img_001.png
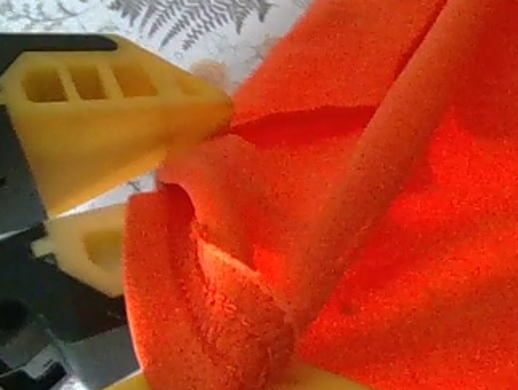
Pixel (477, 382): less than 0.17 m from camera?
no

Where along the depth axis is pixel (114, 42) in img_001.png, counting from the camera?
0.160 m

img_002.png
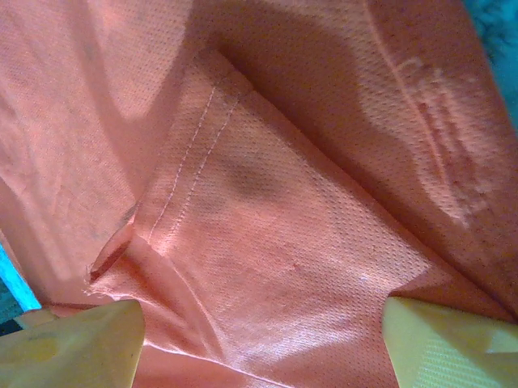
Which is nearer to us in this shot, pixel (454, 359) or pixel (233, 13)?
pixel (454, 359)

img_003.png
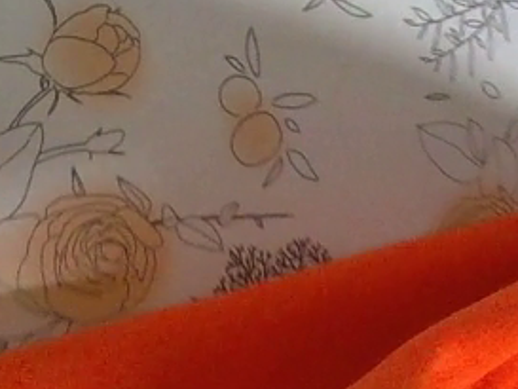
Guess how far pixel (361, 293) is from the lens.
0.174 m

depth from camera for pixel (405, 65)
0.180 m

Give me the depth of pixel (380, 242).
0.183 m

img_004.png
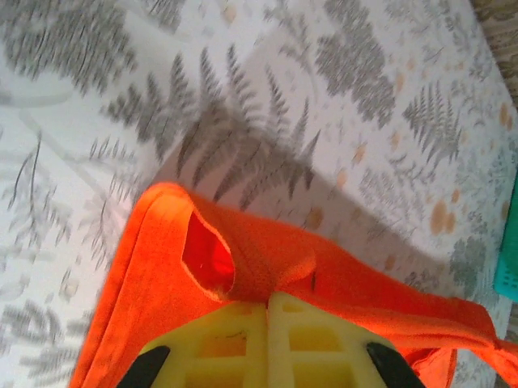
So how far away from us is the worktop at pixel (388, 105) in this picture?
0.311 m

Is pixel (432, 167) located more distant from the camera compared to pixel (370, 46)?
yes

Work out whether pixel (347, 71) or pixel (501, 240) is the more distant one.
pixel (501, 240)

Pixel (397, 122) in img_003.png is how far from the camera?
0.181 m

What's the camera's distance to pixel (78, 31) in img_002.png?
0.128 m

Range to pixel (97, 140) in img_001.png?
0.152 m

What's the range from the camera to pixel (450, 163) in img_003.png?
0.191 m

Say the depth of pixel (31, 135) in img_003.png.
0.142 m

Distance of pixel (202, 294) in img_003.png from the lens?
0.162 m

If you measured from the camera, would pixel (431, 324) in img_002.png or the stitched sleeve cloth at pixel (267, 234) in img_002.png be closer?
pixel (431, 324) in img_002.png

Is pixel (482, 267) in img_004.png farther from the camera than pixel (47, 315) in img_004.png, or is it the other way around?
pixel (482, 267) in img_004.png

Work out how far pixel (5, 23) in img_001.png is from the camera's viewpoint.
0.573 m

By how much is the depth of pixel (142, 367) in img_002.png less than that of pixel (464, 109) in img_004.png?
0.191 m

